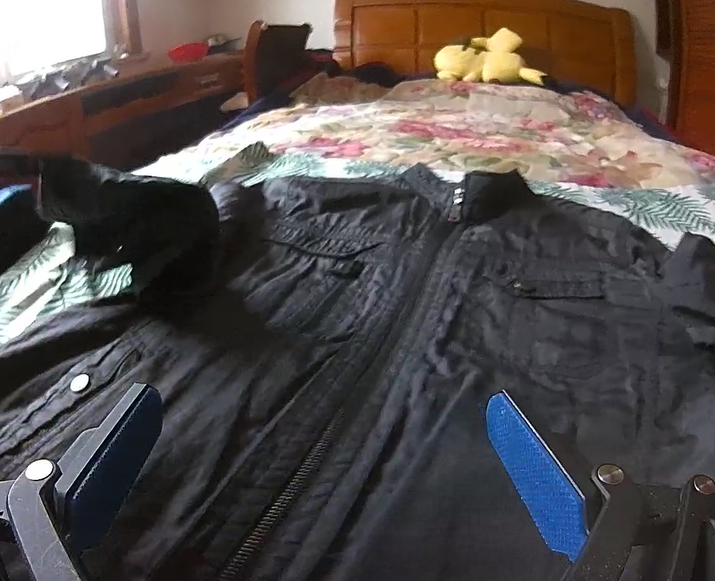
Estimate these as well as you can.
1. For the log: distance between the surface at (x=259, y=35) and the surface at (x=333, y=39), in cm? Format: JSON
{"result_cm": 81.6}
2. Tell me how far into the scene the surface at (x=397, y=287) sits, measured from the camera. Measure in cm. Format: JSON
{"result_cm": 32.7}
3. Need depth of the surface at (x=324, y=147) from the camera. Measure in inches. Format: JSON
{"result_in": 30.0}
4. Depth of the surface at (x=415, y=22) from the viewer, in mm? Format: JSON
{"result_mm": 1489}
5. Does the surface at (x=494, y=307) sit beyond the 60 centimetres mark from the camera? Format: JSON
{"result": false}
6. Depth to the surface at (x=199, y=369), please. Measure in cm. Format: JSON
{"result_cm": 22.3}
